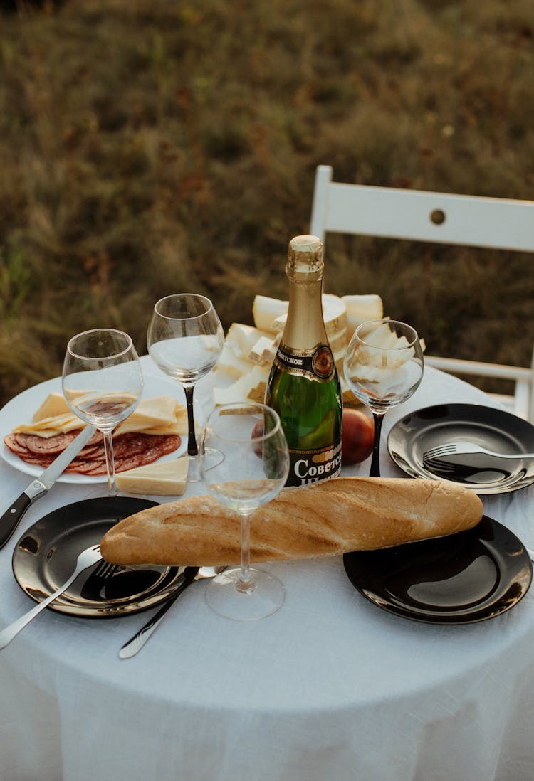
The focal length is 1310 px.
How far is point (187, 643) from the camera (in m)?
1.244
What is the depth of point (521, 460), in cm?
149.2
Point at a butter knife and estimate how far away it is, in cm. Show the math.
Location: (164, 609)
Edges: (120, 658), (221, 566)
Apparent span = sqrt((221 - 120)^2 + (658 - 566)^2) = 137 px
True span: about 13.0 cm
Depth = focal length * true span / apparent span = 1310 * 13.0 / 137 = 124.3 cm
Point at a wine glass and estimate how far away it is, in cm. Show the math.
Location: (243, 496)
Edges: (245, 401), (245, 620)
Apparent span = 620 - 401 = 219 px
True span: about 20.3 cm
Depth = focal length * true span / apparent span = 1310 * 20.3 / 219 = 121.4 cm
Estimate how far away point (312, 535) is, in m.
1.305
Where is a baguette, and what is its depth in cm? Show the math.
Location: (297, 524)
Edges: (100, 546), (481, 505)
Apparent span = sqrt((481 - 100)^2 + (546 - 505)^2) = 383 px
True span: about 38.5 cm
Depth = focal length * true span / apparent span = 1310 * 38.5 / 383 = 131.7 cm
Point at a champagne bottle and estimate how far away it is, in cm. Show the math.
Location: (307, 372)
Edges: (300, 236), (312, 482)
Apparent span = sqrt((312 - 300)^2 + (482 - 236)^2) = 246 px
True span: about 27.0 cm
Depth = focal length * true span / apparent span = 1310 * 27.0 / 246 = 143.8 cm
